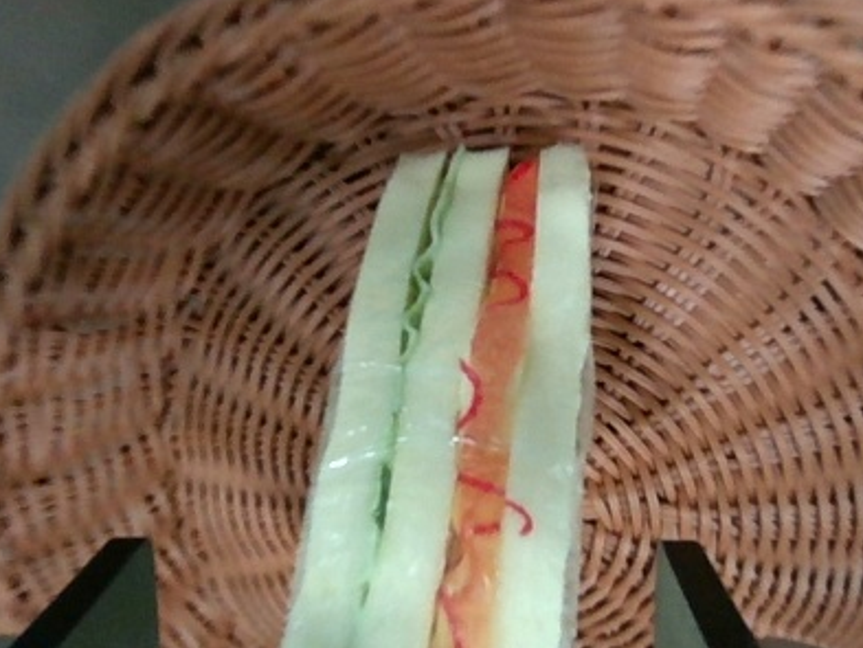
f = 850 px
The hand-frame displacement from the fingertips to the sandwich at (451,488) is 0.8 centimeters right, 1.4 centimeters up and 0.3 centimeters back.
